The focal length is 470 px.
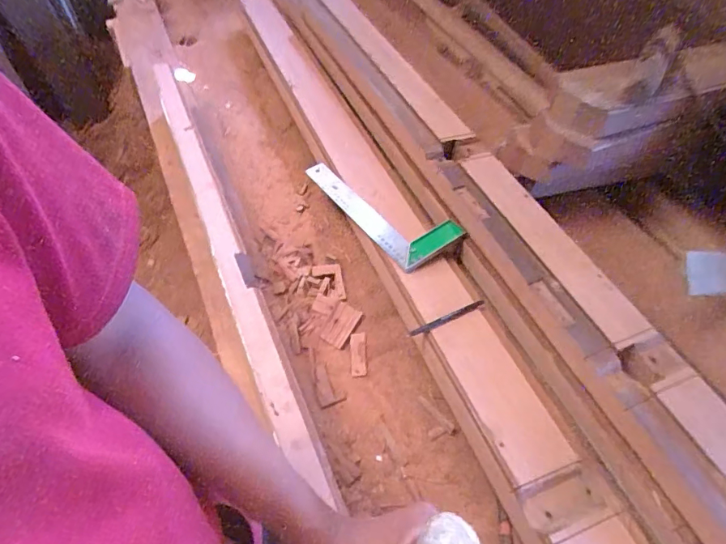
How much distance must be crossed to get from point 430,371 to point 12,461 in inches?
22.04

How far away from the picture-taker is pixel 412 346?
0.732 m

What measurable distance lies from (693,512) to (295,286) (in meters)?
0.640

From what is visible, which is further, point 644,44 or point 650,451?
point 644,44

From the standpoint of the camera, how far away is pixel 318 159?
1031mm

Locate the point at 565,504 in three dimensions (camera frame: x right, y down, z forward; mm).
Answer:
(235, 270, 547)

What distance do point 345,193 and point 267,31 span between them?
0.742 meters

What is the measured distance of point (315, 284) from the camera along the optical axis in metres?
0.840

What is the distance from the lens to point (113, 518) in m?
0.229

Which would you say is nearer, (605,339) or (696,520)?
(696,520)

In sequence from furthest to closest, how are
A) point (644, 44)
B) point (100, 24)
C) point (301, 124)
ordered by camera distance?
point (100, 24), point (301, 124), point (644, 44)

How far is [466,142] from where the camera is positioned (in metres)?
0.929

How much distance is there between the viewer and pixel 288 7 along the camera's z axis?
160.3cm

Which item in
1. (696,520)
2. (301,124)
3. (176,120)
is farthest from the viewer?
(301,124)

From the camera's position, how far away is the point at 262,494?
1.146ft

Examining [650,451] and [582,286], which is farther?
[582,286]

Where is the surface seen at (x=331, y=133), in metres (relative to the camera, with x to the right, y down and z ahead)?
(-0.066, -0.296, 1.004)

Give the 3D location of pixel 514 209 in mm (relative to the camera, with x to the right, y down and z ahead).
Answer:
(248, -103, 774)

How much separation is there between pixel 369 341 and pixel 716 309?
54.8 cm

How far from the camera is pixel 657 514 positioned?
0.545m

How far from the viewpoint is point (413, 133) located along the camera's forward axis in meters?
0.898

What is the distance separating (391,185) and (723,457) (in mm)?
665

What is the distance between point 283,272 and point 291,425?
1.164 feet
